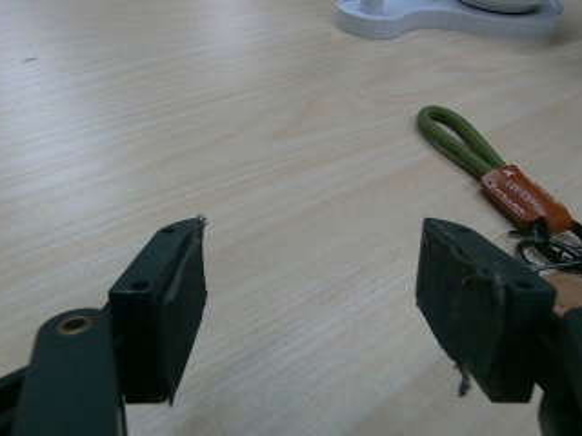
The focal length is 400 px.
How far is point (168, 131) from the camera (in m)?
0.210
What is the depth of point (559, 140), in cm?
23.8
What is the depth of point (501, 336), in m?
0.068
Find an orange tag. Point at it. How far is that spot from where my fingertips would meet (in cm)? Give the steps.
Where the fingertips would meet: at (313, 244), depth ≈ 11.4 cm
Orange tag: at (522, 195), depth ≈ 18.0 cm
Forward = object depth - fingertip depth = 18.0 - 11.4 = 6.6 cm
Right of the fingertips ≈ 10.2 cm
Down from the fingertips ≈ -1.8 cm
Distance = sqrt(forward^2 + right^2 + down^2) = sqrt(6.6^2 + 10.2^2 + (-1.8)^2) = 12.3 cm
